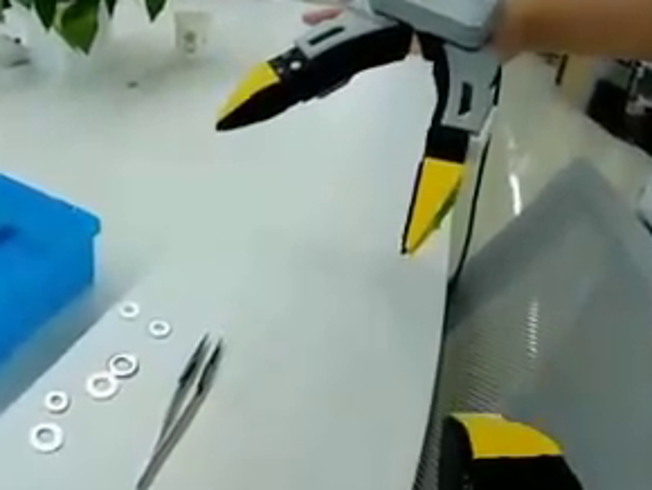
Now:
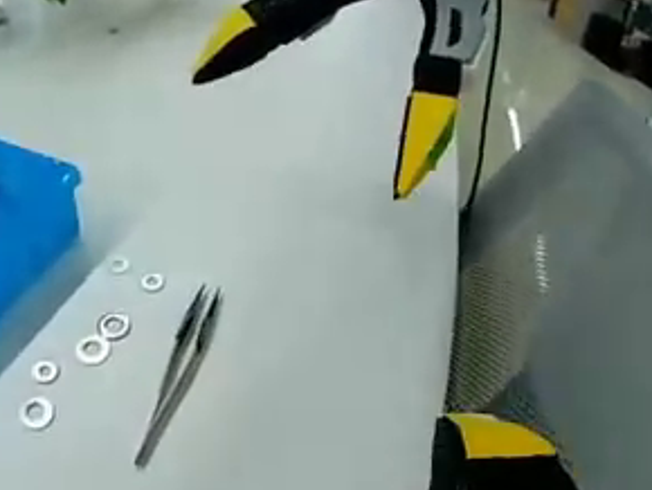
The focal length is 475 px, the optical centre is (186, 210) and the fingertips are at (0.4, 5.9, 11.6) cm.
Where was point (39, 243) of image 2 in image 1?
[55, 283]
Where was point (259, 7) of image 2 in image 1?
[284, 65]
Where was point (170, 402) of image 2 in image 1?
[170, 437]
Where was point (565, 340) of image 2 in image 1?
[545, 398]
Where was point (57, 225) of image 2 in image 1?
[74, 269]
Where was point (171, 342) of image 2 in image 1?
[175, 384]
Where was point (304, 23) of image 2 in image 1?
[324, 83]
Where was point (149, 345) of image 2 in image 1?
[154, 385]
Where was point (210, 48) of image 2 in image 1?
[233, 99]
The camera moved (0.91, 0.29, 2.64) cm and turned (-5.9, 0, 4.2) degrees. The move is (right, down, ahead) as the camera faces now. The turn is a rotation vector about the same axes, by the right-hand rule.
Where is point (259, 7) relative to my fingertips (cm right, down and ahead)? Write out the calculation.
Same point in image 1: (284, 65)
Lens distortion: too large to triangulate
Depth: about 24.3 cm
Right of the camera: about 4.0 cm
Down from the camera: about -11.2 cm
Offset = (right, down, depth) - fingertips = (4.0, -11.2, 24.3) - (0.4, 5.9, 11.6) = (3.6, -17.1, 12.7) cm
Between the fingers? no
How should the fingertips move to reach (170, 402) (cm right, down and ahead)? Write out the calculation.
Same point in image 1: (170, 437)
Lens distortion: too large to triangulate
Depth: about 23.7 cm
Right of the camera: about -0.9 cm
Down from the camera: about 10.2 cm
Offset = (right, down, depth) - fingertips = (-0.9, 10.2, 23.7) - (0.4, 5.9, 11.6) = (-1.3, 4.3, 12.1) cm
Between the fingers? no
